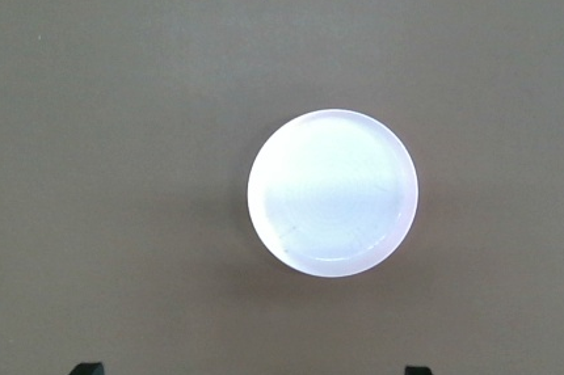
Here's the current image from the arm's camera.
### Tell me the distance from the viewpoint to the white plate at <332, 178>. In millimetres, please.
563

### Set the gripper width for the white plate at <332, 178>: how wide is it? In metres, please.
0.185

